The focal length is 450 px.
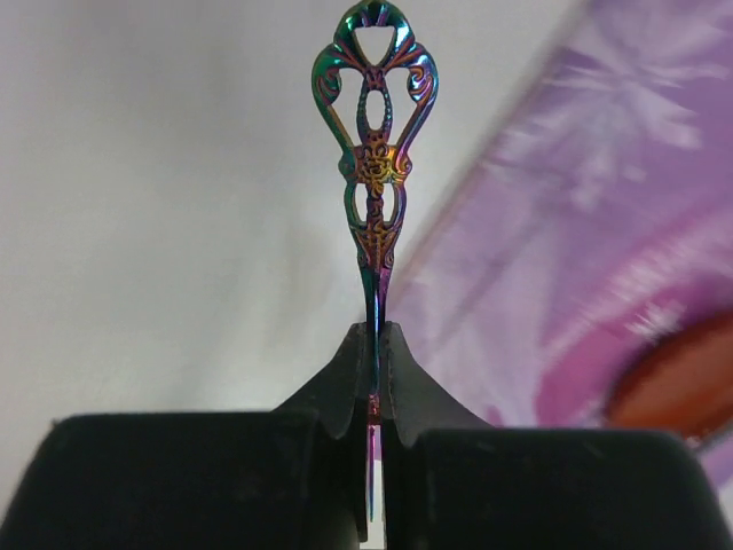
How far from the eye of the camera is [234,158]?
0.595 ft

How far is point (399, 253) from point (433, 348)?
0.073m

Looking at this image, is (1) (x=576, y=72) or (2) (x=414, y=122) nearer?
(2) (x=414, y=122)

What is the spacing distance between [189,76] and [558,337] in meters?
0.259

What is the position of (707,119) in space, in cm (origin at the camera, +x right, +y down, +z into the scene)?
(18.0, -8.4, 23.7)

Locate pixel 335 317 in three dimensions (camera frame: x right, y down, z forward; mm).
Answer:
(-20, 22, 239)

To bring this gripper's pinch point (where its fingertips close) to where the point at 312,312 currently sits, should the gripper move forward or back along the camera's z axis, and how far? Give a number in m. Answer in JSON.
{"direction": "forward", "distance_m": 0.083}

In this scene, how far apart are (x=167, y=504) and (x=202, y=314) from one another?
19.7cm

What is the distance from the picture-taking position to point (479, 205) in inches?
8.84

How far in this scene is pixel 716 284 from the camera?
1.036 feet

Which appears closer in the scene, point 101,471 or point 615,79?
point 101,471

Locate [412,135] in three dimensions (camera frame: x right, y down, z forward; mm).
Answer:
(11, -36, 116)

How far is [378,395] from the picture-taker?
0.090m

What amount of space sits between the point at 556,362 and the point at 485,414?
6.1 cm

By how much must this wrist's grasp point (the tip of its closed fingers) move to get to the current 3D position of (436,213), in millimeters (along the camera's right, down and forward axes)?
(31, -50, 72)

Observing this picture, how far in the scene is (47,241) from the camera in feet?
0.584

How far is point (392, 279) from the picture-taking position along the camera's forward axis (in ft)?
0.769

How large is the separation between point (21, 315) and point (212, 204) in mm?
96

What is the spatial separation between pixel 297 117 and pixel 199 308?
10.1 centimetres

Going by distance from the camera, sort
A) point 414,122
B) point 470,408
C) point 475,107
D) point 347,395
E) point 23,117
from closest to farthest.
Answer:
point 347,395 → point 414,122 → point 23,117 → point 475,107 → point 470,408

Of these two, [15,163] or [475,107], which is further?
[475,107]

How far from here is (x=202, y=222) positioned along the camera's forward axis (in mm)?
192

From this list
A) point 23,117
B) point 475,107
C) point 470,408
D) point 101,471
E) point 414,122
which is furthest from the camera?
point 470,408

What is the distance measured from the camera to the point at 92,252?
0.185 meters

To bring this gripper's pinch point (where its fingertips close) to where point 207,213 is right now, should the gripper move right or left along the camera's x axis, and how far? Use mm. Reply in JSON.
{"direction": "left", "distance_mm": 71}

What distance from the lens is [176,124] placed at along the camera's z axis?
16.9cm

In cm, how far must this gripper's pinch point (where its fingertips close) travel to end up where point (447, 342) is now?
13.0
